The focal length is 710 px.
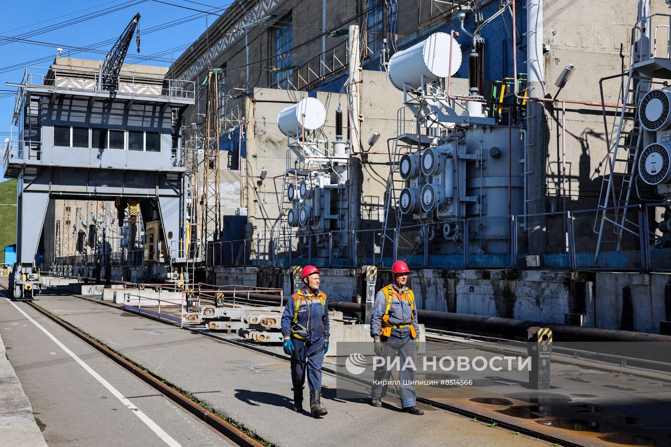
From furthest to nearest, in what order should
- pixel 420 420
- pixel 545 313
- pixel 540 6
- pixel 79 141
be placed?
1. pixel 79 141
2. pixel 540 6
3. pixel 545 313
4. pixel 420 420

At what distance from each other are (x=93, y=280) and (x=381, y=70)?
98.7 feet

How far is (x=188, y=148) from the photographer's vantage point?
58.8 m

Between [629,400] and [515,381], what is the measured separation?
2030 mm

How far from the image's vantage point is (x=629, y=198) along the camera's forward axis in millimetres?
20879

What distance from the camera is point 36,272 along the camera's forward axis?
43931mm

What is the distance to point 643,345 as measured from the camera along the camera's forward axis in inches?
542

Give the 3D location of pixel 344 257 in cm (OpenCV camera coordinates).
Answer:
(41, 155, 3225)

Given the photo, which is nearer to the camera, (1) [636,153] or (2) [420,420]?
(2) [420,420]

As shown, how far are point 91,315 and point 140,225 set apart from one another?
120 ft

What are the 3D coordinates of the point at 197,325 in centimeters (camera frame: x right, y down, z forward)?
(-433, 321, 2219)

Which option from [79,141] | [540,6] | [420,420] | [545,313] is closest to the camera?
[420,420]

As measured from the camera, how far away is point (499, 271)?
65.1 feet

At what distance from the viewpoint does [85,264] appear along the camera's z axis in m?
72.0

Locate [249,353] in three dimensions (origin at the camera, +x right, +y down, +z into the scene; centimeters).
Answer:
(-186, 282, 1536)

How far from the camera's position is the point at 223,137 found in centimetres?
6289

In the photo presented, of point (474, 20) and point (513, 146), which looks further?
point (474, 20)

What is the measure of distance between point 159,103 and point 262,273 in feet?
39.1

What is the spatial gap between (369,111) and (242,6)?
112 ft

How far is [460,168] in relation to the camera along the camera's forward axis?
25073mm

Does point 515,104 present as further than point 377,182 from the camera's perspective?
No

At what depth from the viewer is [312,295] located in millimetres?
9414

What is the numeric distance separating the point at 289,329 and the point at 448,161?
56.2ft
